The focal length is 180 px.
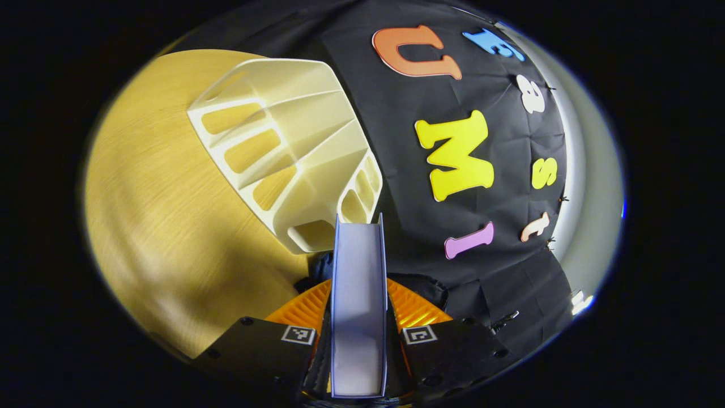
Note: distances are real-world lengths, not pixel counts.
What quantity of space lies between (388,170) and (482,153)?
1.313 ft

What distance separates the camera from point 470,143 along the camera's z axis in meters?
0.548

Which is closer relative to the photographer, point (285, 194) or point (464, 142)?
point (285, 194)

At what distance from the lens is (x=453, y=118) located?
501 millimetres

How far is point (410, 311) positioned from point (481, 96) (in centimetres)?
76.2

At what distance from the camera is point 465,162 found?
589 millimetres

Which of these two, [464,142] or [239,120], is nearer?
[239,120]

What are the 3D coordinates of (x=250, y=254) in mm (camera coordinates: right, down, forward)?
(-170, 84, 227)

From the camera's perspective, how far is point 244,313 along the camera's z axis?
0.537ft

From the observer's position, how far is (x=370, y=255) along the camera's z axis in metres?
0.124

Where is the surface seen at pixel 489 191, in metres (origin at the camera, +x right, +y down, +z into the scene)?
(0.556, -0.075, 0.634)

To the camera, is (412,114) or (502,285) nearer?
(412,114)

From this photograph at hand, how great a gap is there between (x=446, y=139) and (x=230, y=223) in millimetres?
671

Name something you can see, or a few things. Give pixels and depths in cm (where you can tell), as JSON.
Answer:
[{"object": "thin book", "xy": [357, 283], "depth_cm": 10.9}, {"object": "wooden table", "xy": [153, 215]}, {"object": "cream slotted bookshelf", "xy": [283, 147]}]

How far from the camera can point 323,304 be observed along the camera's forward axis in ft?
0.304

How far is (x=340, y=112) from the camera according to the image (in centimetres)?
32.4

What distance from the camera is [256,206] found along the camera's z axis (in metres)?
0.266

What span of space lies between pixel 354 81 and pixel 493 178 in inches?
27.12
